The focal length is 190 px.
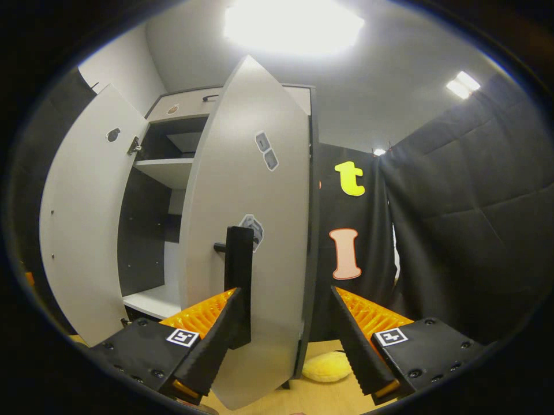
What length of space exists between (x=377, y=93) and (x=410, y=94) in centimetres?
33.8

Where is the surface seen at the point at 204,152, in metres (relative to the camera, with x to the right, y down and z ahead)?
(-0.076, -0.066, 0.175)

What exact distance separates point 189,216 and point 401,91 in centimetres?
188.5

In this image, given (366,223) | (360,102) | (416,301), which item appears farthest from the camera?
(360,102)

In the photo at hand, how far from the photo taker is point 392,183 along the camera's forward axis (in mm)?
935

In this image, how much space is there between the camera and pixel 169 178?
56.0cm

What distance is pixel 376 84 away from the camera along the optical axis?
41.61 inches

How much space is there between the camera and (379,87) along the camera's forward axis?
1.07 m

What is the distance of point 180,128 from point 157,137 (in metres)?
0.10

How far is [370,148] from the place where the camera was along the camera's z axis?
3.989ft

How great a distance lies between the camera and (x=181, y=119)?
0.46 m

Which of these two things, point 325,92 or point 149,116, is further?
point 325,92

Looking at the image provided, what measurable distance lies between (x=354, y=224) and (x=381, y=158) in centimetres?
58.3

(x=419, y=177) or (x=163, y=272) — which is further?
(x=419, y=177)

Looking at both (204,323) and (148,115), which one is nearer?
(204,323)

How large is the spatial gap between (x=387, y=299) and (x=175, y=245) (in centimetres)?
114.2

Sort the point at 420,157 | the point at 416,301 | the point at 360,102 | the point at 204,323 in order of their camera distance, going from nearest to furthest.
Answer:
the point at 204,323 < the point at 416,301 < the point at 420,157 < the point at 360,102

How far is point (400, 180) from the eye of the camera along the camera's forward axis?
86.0 cm

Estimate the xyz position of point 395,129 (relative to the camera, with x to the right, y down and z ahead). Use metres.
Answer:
(1.013, -0.783, 1.220)

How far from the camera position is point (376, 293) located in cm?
81.3

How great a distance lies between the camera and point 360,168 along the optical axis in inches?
41.80

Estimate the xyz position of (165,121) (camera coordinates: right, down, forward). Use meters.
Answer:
(-0.366, -0.320, 0.454)

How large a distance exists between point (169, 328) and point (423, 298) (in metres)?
0.98
